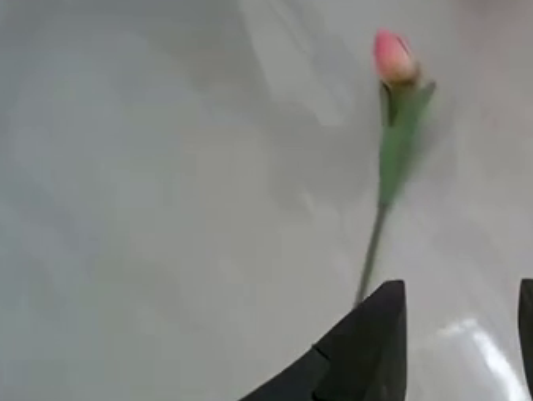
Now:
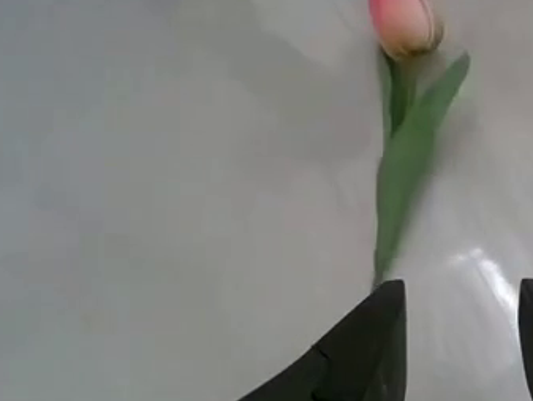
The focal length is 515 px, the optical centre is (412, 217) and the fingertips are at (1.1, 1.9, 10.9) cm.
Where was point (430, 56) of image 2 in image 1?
[414, 87]
